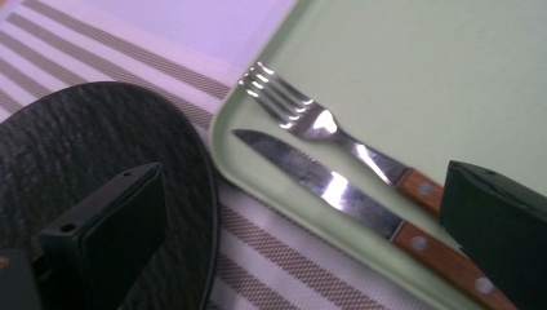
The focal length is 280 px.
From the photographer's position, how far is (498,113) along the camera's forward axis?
0.146 m

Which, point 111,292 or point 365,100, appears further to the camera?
point 365,100

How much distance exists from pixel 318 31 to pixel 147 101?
0.121 meters

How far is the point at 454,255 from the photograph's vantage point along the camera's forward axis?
123 mm

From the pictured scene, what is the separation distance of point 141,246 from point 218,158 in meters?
0.087

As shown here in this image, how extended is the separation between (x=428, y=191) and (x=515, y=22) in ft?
0.390

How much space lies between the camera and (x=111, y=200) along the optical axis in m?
0.067

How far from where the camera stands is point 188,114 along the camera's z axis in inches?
7.60

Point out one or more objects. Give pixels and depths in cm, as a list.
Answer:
- knife (323, 190): 15.0 cm

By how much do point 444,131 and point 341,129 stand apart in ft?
0.177

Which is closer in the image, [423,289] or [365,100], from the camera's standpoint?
[423,289]

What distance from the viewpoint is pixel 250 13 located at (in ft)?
0.703

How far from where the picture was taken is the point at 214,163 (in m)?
0.163

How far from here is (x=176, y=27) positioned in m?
0.228

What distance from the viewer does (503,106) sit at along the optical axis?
0.146 m

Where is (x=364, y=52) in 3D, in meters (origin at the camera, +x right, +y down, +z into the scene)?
(0.057, -0.065, 0.176)

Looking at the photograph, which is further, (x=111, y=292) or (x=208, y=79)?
(x=208, y=79)

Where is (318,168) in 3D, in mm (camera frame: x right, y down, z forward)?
(24, 7, 155)
